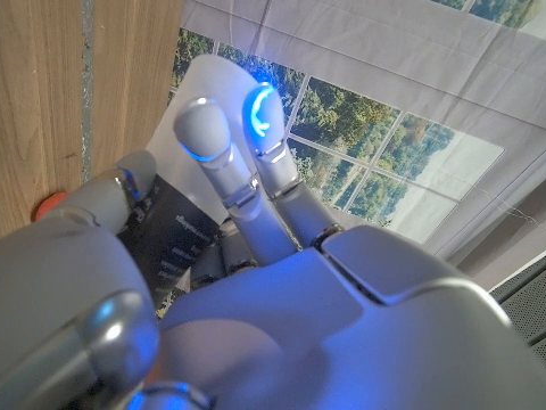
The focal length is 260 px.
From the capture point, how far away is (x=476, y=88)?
0.48 metres

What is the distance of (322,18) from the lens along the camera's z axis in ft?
1.47

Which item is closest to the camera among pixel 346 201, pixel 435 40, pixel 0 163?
pixel 0 163

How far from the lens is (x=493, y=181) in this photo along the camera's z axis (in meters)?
0.55

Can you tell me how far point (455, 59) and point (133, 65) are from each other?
1.696 ft

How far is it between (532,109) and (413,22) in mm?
238

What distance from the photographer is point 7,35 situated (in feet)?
0.65

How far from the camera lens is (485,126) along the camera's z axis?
0.50 m

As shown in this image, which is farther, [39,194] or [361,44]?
[361,44]

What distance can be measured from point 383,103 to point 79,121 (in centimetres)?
50.2

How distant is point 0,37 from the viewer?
0.634 ft

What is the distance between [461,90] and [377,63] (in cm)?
14.3

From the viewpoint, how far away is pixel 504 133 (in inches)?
19.96

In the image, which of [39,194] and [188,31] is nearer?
[39,194]

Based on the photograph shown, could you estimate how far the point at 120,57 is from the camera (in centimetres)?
34.9

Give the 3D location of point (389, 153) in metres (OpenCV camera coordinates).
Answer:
(0.223, -0.093, 0.544)

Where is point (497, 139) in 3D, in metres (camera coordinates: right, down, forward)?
(0.384, -0.104, 0.513)
